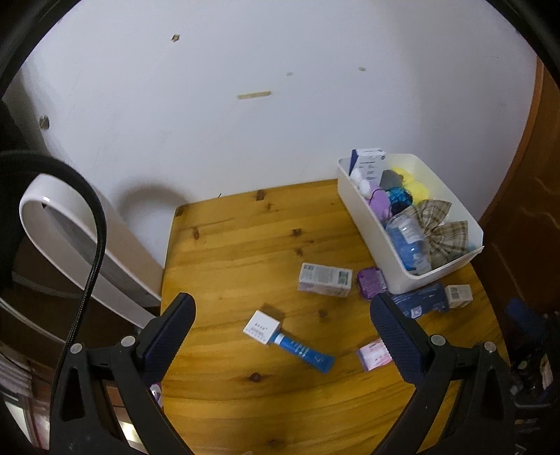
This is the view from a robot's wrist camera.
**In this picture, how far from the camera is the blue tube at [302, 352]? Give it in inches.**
The depth is 10.9 in.

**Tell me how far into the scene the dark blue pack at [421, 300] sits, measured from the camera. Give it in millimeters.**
I'd say 281 mm.

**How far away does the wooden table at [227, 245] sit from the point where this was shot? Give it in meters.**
Maybe 0.427 m.

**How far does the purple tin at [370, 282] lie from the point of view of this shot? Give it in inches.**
It's 13.0 in away.

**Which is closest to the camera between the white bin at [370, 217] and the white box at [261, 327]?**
The white box, by the look of it.

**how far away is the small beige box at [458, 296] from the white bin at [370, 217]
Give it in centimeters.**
Approximately 22.1 cm.

